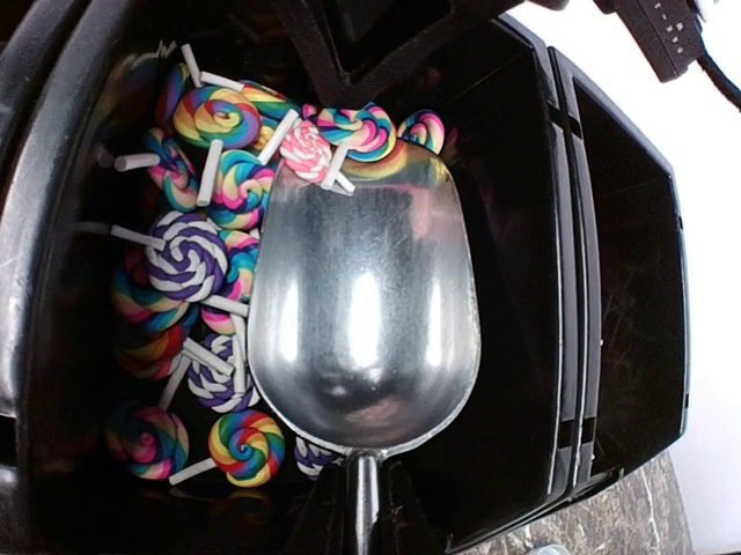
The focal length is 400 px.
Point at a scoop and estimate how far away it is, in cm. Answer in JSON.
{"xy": [364, 335], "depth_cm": 9.9}
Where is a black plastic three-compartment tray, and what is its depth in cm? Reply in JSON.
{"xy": [567, 191], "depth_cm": 9.9}
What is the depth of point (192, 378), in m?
0.112
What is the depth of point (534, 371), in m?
0.094
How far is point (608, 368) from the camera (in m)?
0.185
